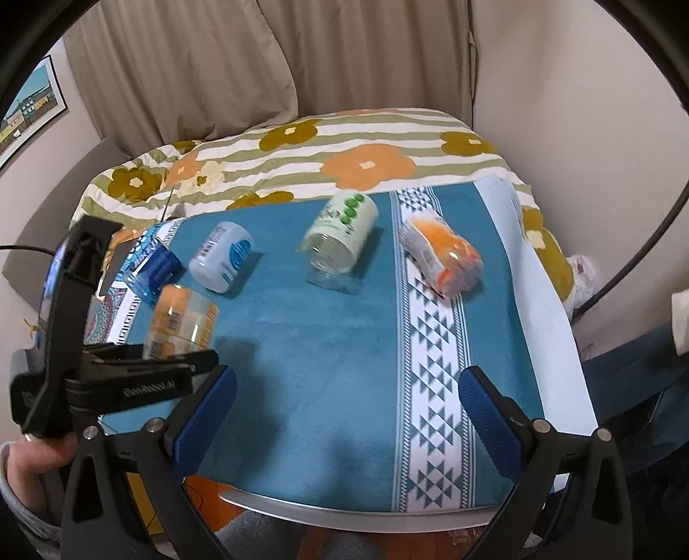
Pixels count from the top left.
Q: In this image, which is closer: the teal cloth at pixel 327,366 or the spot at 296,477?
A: spot at 296,477
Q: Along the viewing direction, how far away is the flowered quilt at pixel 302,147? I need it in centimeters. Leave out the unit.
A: 88.4
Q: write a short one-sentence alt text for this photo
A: a hand-held gripper reaches over a blue patterned tablecloth with several containers on it, with a striped floral bedspread behind.
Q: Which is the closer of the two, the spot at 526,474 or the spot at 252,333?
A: spot at 526,474
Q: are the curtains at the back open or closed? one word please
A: closed
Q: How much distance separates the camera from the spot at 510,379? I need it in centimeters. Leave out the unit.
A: 20.6
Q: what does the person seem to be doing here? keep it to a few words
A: picking up items with a hand-held gripper
